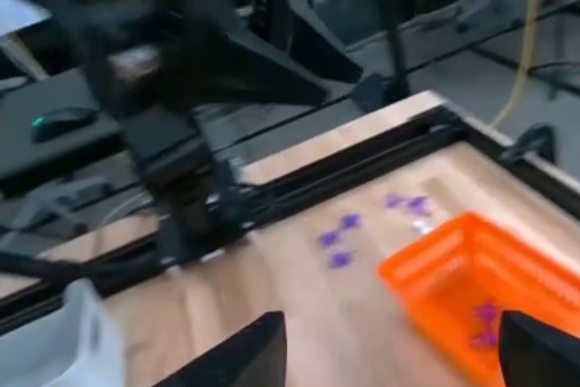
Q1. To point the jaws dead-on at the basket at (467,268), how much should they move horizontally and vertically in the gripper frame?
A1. Right 10.0cm and down 12.6cm.

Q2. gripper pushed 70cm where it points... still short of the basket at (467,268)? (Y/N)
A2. N.

